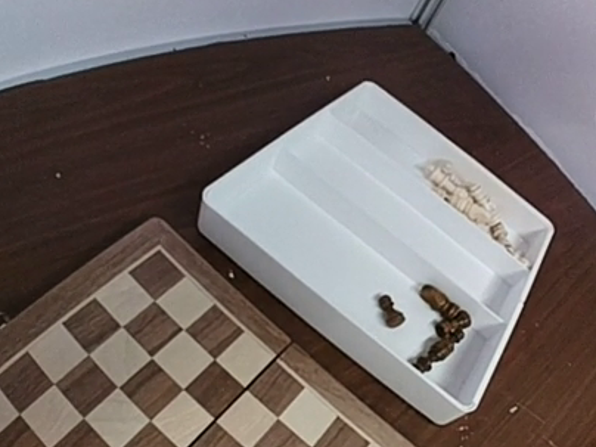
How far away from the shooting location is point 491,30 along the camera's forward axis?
2.411 feet

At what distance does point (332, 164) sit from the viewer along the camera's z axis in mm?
502

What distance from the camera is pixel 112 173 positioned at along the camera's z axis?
1.387 feet

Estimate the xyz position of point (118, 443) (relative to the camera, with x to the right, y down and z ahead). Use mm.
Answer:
(-114, 132, 273)

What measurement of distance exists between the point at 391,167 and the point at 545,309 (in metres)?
0.223

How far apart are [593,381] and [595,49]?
47.6 centimetres

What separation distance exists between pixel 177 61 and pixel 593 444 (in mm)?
601

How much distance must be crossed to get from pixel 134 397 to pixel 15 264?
0.149 meters

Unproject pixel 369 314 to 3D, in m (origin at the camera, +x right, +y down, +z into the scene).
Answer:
(0.059, 0.076, 0.407)

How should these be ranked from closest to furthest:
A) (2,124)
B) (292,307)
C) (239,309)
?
(239,309) < (292,307) < (2,124)

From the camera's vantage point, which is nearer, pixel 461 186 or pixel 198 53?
pixel 461 186

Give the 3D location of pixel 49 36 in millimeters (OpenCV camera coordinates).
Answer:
(-267, -199, 463)

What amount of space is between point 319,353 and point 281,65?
0.364m

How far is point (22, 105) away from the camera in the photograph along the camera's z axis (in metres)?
0.440

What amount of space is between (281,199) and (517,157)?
1.200ft

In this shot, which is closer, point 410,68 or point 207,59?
point 207,59

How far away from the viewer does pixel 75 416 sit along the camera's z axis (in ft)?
0.902

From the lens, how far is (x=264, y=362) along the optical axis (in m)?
0.334

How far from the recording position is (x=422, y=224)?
0.488 meters

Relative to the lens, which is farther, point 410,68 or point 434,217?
point 410,68

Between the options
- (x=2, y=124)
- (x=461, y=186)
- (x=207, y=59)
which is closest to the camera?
(x=2, y=124)

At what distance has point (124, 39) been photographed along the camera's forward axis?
527 millimetres

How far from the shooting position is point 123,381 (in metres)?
0.298
